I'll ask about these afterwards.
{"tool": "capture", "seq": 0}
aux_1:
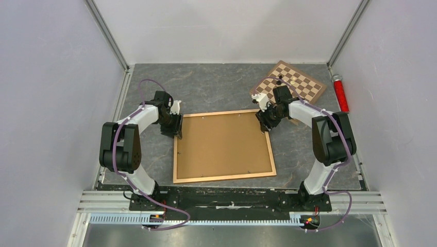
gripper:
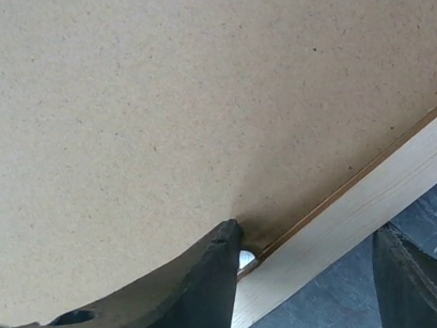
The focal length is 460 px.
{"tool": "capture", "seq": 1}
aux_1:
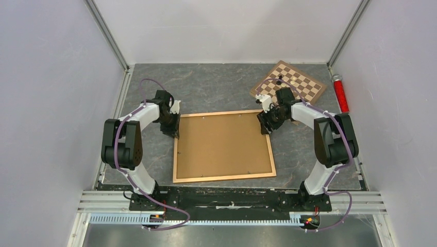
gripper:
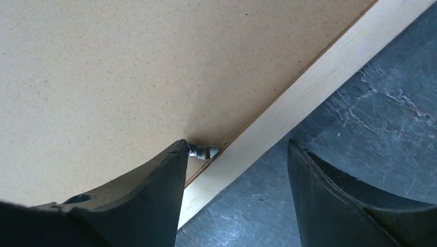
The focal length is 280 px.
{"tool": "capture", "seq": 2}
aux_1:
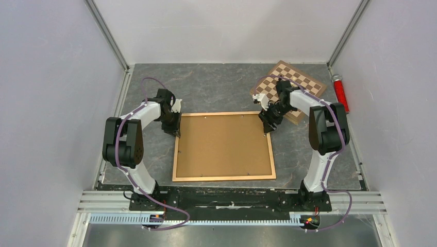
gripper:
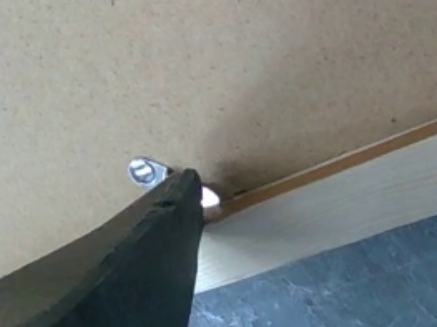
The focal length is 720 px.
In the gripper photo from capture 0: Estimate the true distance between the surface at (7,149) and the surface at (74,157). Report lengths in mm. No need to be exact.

24 mm.

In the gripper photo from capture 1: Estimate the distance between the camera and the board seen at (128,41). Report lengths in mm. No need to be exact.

148 mm.

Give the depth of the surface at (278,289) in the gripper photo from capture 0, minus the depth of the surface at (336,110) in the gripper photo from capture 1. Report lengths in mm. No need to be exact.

22 mm.

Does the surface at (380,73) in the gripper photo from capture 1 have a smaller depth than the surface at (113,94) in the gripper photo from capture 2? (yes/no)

Yes.

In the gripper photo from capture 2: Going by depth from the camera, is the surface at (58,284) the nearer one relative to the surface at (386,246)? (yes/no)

Yes.

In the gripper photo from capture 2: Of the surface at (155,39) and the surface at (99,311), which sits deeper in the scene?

The surface at (155,39).

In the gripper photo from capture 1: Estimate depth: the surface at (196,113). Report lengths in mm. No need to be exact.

155 mm.

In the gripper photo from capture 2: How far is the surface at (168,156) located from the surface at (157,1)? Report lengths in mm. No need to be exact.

37 mm.

